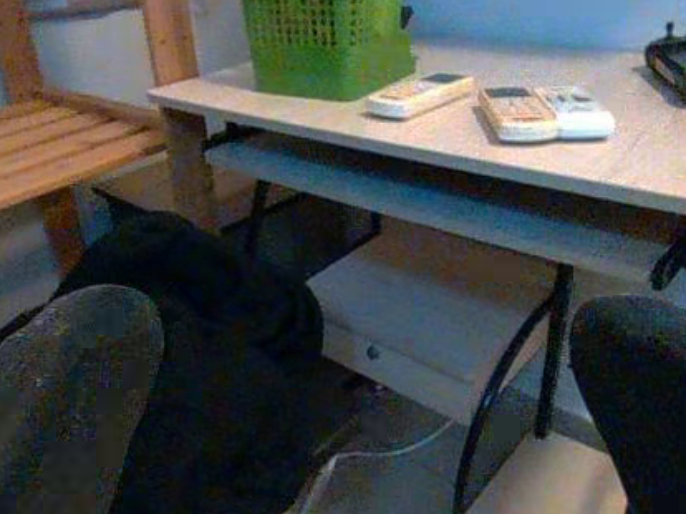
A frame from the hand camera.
### Am I right that pixel (24,45) is closer to the camera than pixel (663,145), or not? True or false?
False

### Am I right that pixel (285,10) is closer to the camera than pixel (673,491), or not? True or false?
False

### Am I right that pixel (297,450) is closer to the camera than pixel (343,259), or not? True or false?
True

### Find the distance between pixel (353,277) and the camera. I need it in centimetres. Just the number.
103.4

### Please determine how far apart pixel (24,45) and pixel (285,10) are. I need it in centimetres. Just the number.
58.5

